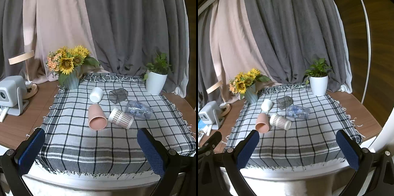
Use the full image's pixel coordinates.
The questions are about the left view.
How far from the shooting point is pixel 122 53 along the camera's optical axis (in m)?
0.714

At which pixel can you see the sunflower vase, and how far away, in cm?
[71, 81], 68.4 cm

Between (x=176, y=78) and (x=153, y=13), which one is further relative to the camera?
(x=176, y=78)

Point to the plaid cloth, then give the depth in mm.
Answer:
(92, 148), 376 mm

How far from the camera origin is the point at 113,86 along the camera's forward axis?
77.1 cm

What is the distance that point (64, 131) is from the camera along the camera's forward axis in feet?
1.430

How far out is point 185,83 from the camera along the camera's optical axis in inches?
24.58

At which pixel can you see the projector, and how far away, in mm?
[9, 93], 402 mm

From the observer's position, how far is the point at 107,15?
544 millimetres

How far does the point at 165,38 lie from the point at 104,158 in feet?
2.494

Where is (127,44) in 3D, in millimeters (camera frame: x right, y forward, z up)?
(204, 684, 365)

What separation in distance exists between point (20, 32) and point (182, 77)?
1.239m

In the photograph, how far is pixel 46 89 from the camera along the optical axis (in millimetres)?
738

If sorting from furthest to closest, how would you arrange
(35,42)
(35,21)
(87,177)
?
(35,42) → (35,21) → (87,177)

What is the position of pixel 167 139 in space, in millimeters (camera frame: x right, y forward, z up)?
(299, 387, -177)

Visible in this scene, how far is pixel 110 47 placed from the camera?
68.6 cm

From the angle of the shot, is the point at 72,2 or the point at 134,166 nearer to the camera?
the point at 134,166

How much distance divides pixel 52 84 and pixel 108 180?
0.756 m

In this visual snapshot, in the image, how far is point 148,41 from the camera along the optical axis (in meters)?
0.645

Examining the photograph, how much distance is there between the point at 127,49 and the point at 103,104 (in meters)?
0.423
